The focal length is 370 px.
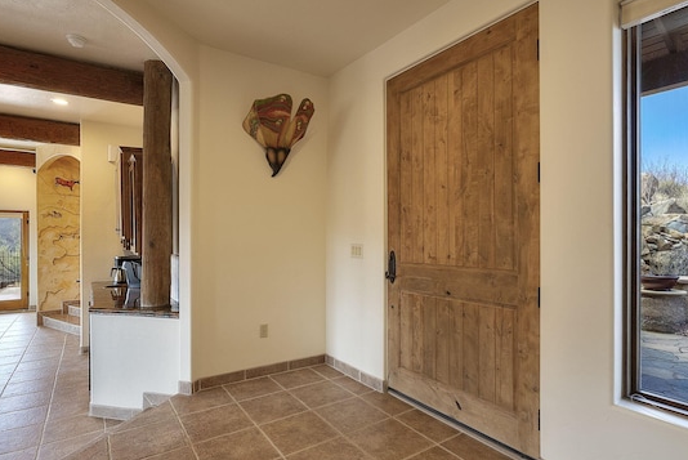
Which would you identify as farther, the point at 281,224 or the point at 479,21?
the point at 281,224

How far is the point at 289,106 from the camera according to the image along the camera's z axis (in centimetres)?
310

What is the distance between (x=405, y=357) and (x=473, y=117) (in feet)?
5.71

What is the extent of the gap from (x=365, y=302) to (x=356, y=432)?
3.43ft

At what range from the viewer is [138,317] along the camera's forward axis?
119 inches

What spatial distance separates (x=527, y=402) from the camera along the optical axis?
77.4 inches

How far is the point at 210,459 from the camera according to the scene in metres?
2.04

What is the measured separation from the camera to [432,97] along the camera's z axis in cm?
256

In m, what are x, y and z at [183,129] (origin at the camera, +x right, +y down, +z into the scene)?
(-1.27, -0.79, 2.95)

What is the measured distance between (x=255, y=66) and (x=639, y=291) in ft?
10.2

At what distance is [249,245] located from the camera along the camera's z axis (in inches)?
126

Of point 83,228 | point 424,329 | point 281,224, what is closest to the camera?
point 424,329

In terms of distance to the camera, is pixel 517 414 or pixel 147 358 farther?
pixel 147 358

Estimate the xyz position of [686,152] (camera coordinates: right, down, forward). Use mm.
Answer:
(1442, -326, 1571)

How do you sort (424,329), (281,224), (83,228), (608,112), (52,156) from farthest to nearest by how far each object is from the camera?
(52,156) > (83,228) > (281,224) > (424,329) > (608,112)

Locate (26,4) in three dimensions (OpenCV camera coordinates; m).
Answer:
(-2.22, -1.58, 2.61)

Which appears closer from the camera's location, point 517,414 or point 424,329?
point 517,414

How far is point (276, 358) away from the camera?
10.9 feet

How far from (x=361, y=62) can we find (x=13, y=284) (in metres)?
8.38

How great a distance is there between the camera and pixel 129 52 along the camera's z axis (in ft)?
10.9

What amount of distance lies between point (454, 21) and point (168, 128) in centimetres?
245

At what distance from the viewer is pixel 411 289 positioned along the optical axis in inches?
107

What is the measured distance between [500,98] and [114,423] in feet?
12.4
